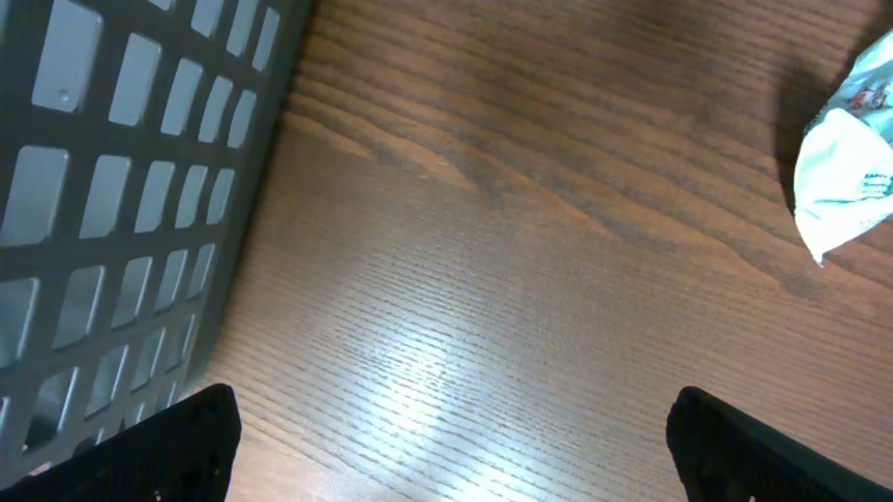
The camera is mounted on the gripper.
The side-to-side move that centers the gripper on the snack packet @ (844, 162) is 0.171 meters to the right.
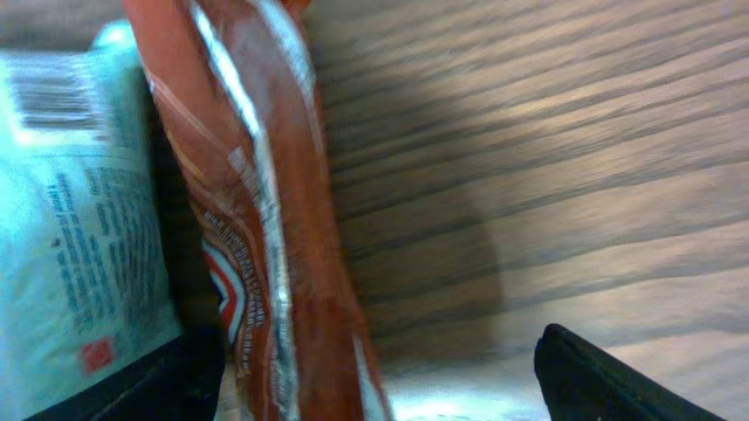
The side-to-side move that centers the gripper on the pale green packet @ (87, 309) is 0.054 meters to the left.
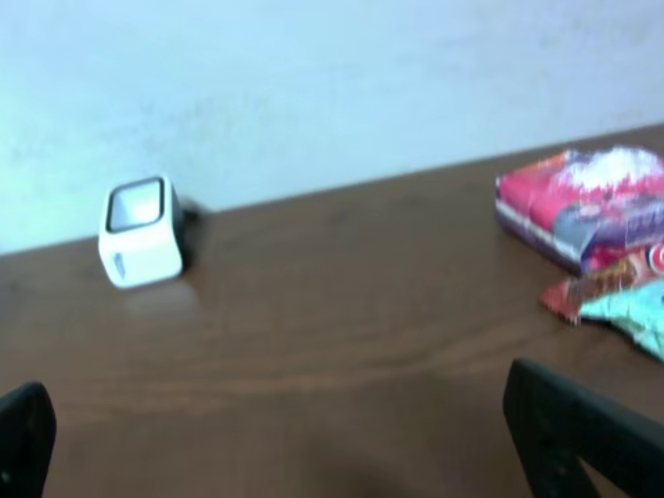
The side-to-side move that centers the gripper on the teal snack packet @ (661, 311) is 0.242 meters to the right.
